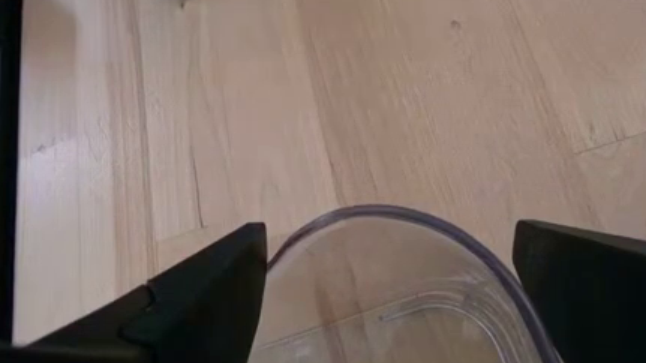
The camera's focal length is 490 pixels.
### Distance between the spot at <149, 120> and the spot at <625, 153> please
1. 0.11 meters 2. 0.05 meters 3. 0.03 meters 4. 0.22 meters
4. 0.22 meters

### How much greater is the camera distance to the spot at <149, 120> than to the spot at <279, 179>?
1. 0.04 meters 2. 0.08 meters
1. 0.04 meters

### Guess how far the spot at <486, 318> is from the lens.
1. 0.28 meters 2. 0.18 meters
2. 0.18 meters

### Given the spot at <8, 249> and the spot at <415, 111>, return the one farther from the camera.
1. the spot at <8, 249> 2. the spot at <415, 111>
1. the spot at <8, 249>

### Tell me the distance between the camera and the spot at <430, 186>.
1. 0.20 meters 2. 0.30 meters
1. 0.20 meters

